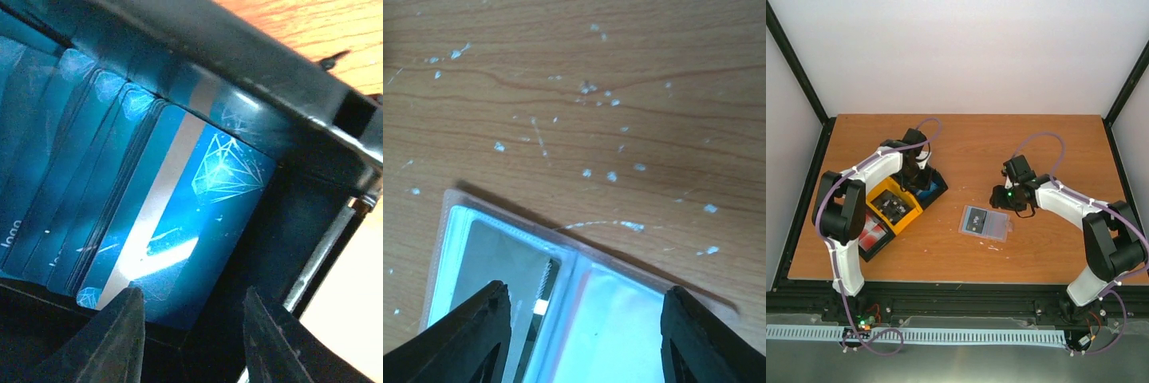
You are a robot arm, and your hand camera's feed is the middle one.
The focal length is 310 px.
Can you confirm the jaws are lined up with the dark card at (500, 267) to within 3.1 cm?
No.
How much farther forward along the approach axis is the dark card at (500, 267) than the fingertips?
Roughly 5.3 cm ahead of the tips.
